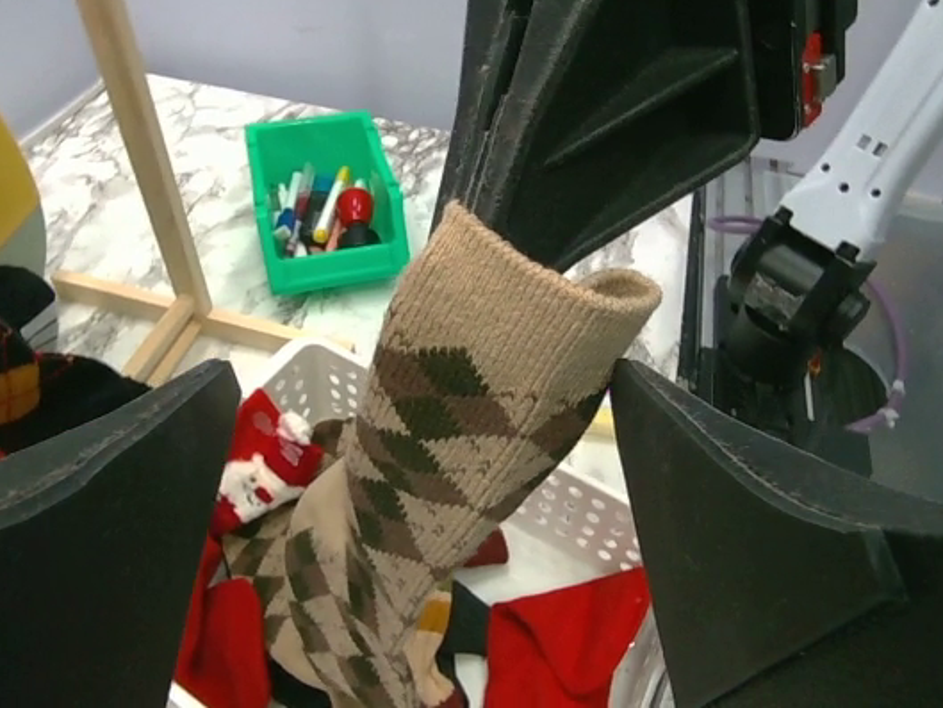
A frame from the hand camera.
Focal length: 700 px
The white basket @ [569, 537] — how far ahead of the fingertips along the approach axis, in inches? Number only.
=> 3.3
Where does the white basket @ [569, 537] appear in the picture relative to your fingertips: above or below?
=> below
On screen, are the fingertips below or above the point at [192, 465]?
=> above
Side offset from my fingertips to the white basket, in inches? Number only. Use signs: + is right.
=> 3.1
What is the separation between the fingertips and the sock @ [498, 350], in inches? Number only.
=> 1.0
